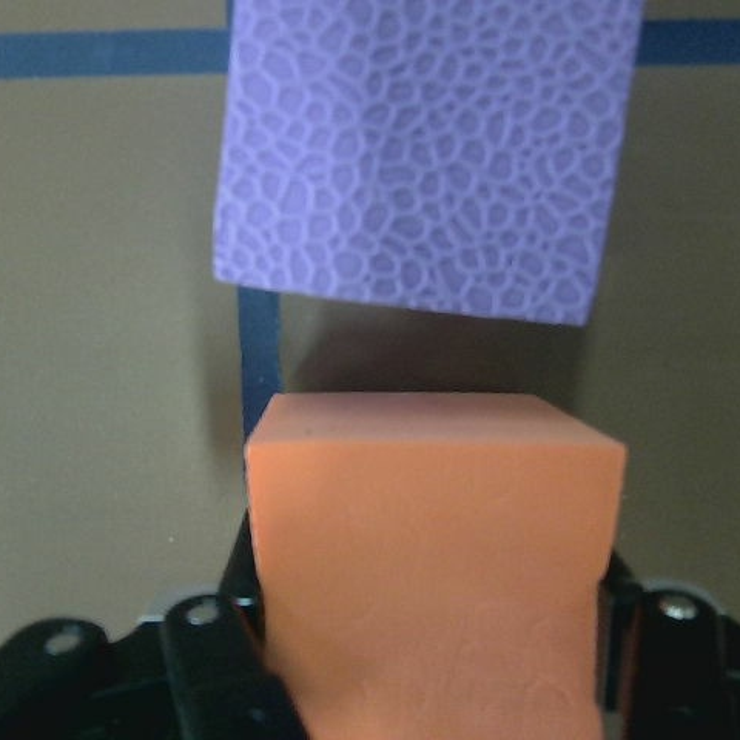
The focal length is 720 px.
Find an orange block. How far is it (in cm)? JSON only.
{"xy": [437, 571], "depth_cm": 11.9}
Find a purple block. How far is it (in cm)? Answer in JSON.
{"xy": [429, 154], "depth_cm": 10.6}
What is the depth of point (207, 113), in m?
0.167
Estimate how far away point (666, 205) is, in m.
0.171
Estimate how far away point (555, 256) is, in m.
0.110
